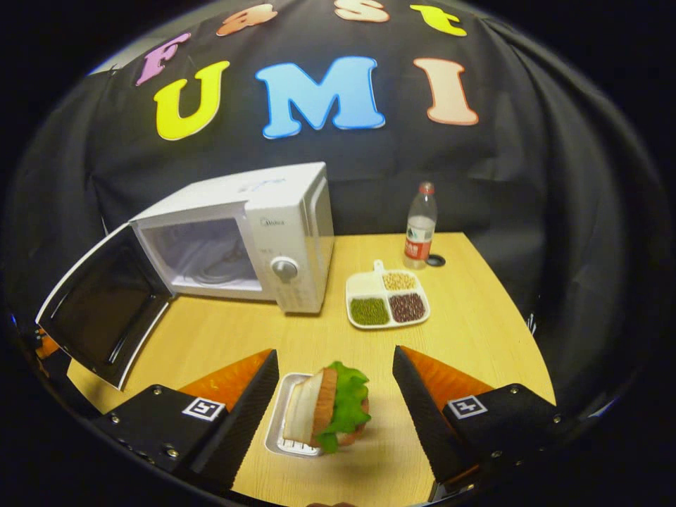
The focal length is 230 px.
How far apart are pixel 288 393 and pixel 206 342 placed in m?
0.215

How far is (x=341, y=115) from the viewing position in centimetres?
49.7

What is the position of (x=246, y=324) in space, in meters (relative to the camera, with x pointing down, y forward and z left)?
(0.163, 0.407, 0.184)

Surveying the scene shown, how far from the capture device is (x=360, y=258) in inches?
22.59

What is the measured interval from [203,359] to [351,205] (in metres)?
0.574

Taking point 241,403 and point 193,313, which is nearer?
point 241,403

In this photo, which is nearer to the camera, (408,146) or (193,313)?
(193,313)

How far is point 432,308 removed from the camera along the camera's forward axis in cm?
40.1

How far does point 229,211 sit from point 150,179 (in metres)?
0.611

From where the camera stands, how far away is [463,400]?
6.6cm

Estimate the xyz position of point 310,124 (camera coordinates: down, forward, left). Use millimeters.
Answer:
(-397, 512, 71)

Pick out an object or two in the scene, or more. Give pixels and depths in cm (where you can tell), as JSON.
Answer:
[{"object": "water bottle", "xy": [420, 229]}, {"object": "microwave", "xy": [284, 212], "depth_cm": 28.5}, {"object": "small white tray", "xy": [277, 432]}]

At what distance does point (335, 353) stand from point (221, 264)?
0.381m

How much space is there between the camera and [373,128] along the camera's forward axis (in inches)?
20.21

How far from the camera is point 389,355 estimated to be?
1.064 feet

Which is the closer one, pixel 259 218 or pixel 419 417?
pixel 419 417

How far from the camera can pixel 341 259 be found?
0.578 meters

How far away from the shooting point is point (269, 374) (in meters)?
0.114
